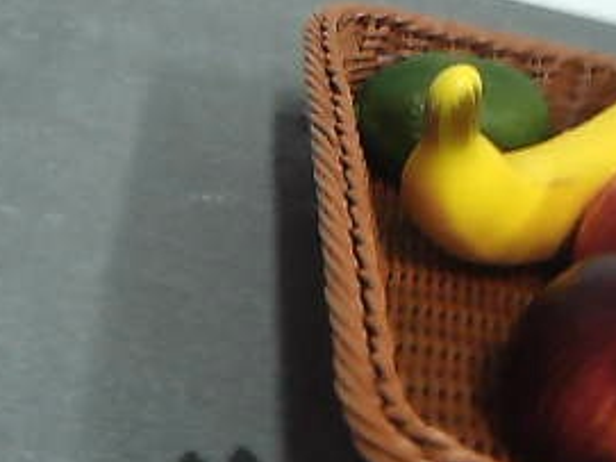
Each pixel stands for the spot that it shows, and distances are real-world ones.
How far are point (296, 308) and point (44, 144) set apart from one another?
127 mm

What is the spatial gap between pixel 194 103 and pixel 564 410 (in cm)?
24.9

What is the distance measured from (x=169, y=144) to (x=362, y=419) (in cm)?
23.1

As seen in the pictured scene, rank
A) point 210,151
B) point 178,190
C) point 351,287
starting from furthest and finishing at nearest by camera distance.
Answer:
point 210,151, point 178,190, point 351,287

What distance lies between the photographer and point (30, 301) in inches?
12.73

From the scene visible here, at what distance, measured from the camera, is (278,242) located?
392 millimetres

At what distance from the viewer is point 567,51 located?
0.467 m

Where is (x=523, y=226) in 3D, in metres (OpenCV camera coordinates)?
(0.075, -0.002, 0.368)

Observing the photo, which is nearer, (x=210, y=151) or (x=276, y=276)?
(x=276, y=276)

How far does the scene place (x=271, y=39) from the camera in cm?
56.7

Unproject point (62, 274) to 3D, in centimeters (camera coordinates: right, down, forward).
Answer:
(-8.2, 1.4, 33.9)

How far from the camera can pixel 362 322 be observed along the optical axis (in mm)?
256

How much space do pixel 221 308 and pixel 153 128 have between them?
0.402 ft

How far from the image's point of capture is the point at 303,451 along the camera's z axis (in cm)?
30.1

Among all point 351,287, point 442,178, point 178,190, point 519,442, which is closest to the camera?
point 351,287

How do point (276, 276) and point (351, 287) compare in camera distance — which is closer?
point (351, 287)

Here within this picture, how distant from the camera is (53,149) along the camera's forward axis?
0.404 m

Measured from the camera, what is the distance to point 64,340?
12.30 inches

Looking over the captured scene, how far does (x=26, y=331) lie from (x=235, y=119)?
187 mm

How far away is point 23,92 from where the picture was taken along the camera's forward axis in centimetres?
43.7

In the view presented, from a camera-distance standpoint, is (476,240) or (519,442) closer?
(519,442)

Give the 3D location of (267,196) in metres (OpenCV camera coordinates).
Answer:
(-0.017, -0.014, 0.418)

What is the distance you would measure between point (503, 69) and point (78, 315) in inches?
8.12
